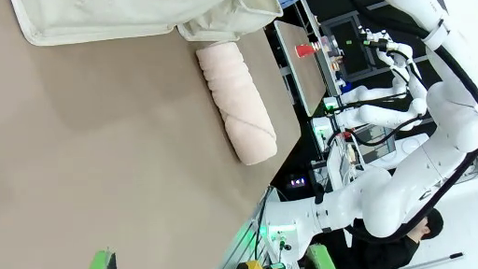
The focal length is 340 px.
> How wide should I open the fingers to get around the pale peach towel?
7.3cm
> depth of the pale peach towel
54.8cm
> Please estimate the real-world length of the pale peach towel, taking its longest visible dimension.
21.1cm
